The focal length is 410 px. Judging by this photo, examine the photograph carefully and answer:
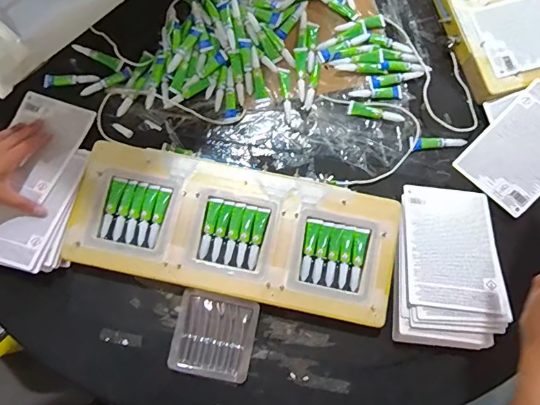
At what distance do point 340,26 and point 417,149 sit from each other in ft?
0.73

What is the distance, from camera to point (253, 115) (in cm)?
61.3

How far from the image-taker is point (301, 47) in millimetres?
617

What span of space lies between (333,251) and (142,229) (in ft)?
0.83

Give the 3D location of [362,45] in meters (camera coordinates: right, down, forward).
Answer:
(0.141, -0.238, 0.623)

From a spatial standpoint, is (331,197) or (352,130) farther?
(352,130)

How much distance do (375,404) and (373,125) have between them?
15.18 inches

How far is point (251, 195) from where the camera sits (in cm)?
55.1

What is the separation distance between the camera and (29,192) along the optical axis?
1.830 feet

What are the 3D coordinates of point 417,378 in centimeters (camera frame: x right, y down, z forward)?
(19.1, 22.8, 53.1)

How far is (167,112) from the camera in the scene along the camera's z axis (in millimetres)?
613

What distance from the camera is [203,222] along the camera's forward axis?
1.787 ft

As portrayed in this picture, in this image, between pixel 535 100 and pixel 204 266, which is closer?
pixel 204 266

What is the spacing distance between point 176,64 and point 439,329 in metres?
0.51

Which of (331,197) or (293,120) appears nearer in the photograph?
(331,197)

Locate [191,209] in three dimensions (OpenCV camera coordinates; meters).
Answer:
(-0.105, 0.009, 0.546)

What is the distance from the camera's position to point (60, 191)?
55.8 cm

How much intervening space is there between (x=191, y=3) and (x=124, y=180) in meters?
0.30

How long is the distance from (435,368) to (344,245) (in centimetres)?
19.8

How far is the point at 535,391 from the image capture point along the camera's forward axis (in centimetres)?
36.7

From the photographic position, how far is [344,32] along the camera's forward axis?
0.63 m
